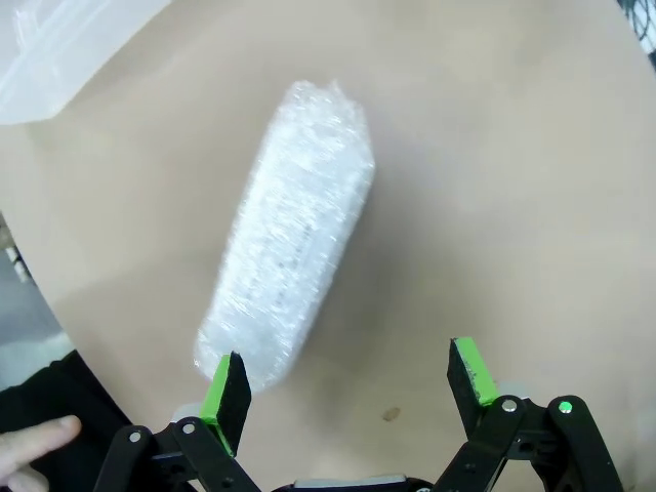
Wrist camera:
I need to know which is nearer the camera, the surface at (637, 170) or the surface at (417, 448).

surface at (637, 170)

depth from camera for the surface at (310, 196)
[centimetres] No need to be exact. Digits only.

17

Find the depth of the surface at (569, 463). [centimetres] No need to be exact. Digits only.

7

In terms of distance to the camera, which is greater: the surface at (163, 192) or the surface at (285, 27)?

surface at (163, 192)

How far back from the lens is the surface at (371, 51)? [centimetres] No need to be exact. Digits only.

22

